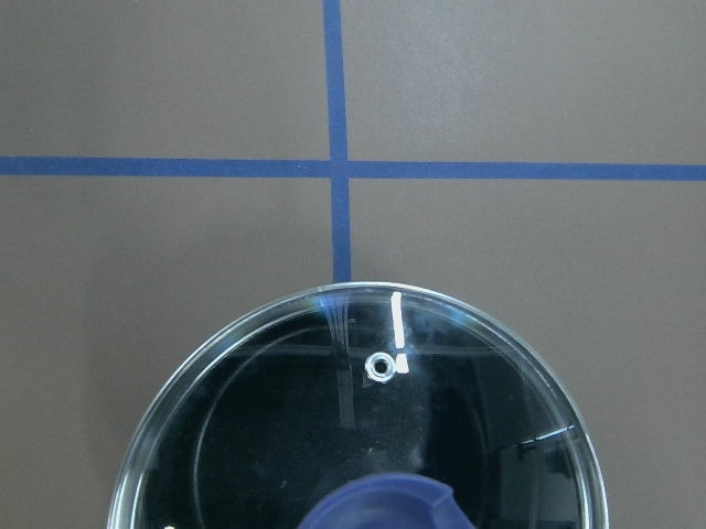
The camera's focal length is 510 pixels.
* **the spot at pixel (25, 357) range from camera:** 26 cm.
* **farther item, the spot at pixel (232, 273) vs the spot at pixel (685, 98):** The spot at pixel (685, 98).
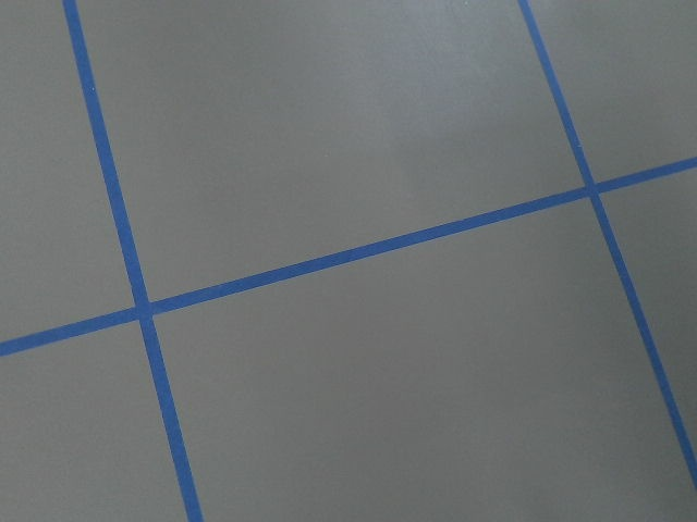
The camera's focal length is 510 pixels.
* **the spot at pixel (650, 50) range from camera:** 51 cm.
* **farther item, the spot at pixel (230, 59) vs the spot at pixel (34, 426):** The spot at pixel (230, 59).
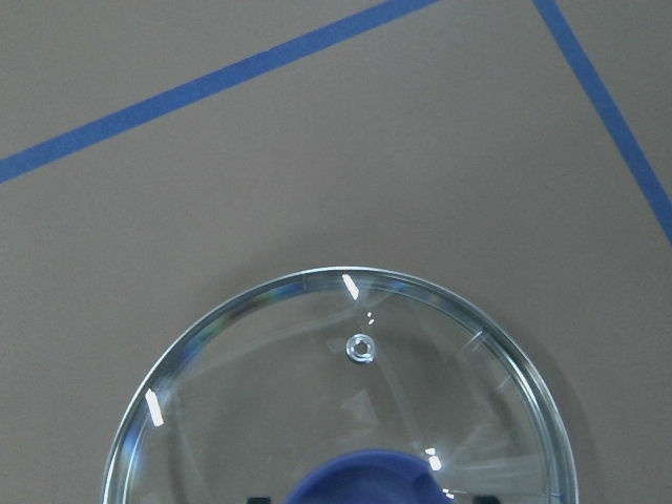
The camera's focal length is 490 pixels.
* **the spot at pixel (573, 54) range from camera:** 24 cm.
